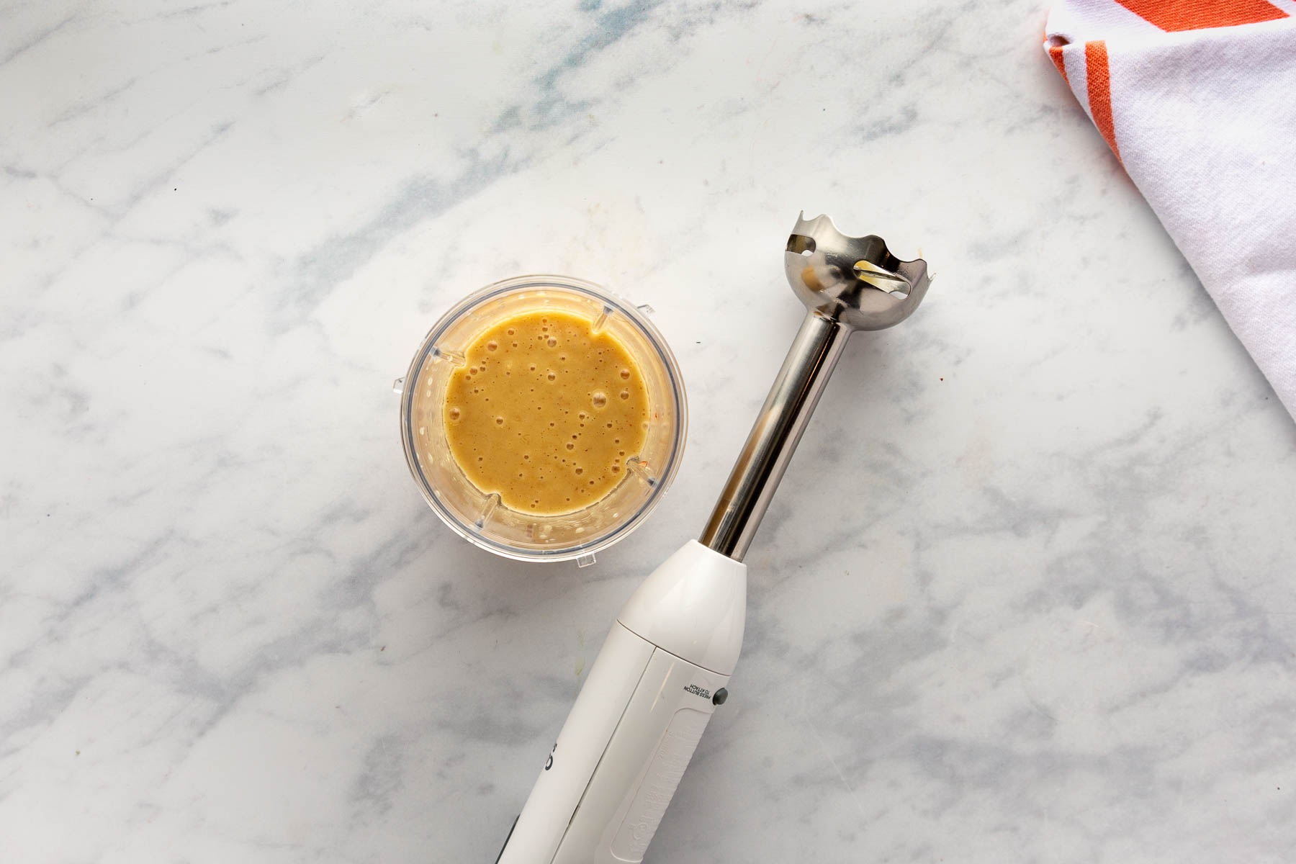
**Question:** Please work out how wide the clear plastic blending cup is. [m]
**Answer:** roughly 0.123 m

**Question:** Along whichever side is longest, how long is the stainless steel blender shaft? [m]
**Answer:** roughly 0.147 m

**Question:** Distance between the clear plastic blending cup at x=487, y=504 and the stainless steel blender shaft at x=811, y=359 please
[m]
**Answer:** roughly 0.152 m

